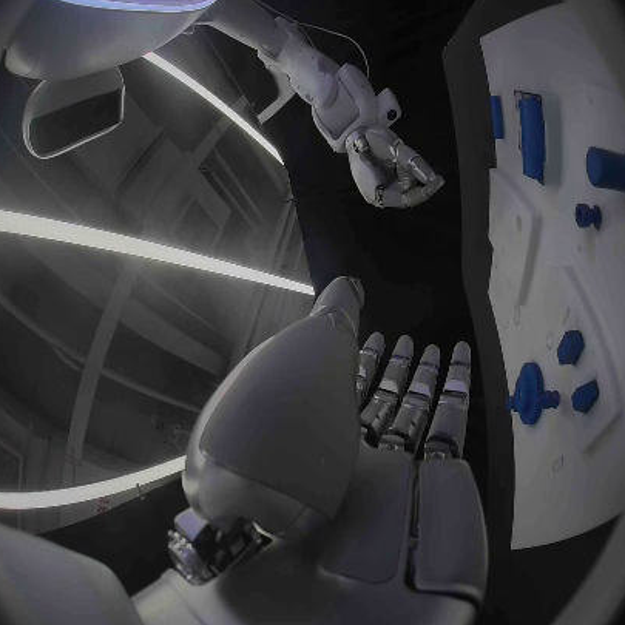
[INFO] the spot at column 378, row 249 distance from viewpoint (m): 1.408
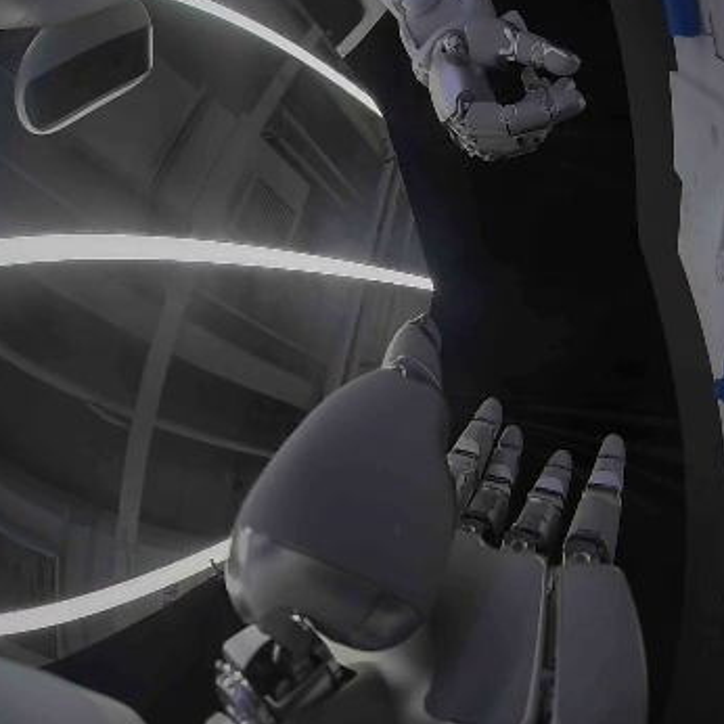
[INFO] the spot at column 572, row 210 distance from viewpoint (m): 0.947
